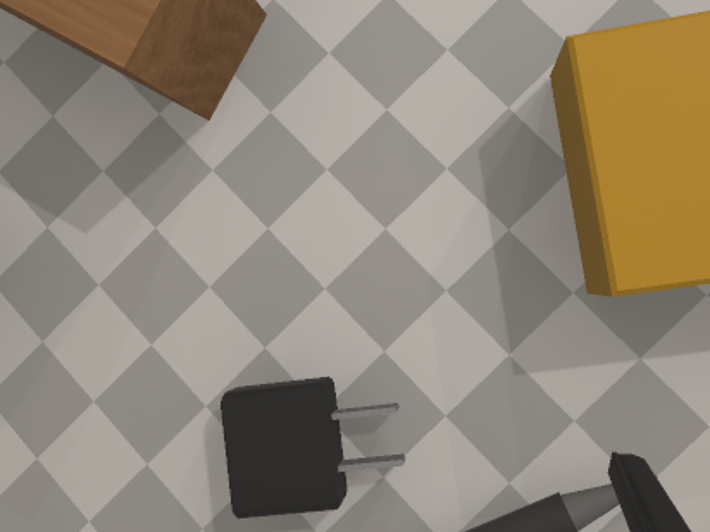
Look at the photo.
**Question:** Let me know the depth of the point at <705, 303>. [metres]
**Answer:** 0.189 metres.

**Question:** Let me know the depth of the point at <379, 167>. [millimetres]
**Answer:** 202 millimetres.

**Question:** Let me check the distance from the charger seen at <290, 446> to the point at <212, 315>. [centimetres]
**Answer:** 4.3 centimetres.

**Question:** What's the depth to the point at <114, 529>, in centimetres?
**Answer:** 21.0 centimetres.

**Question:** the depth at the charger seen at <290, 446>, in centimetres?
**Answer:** 18.7 centimetres.

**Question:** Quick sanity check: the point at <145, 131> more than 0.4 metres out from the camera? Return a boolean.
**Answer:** False

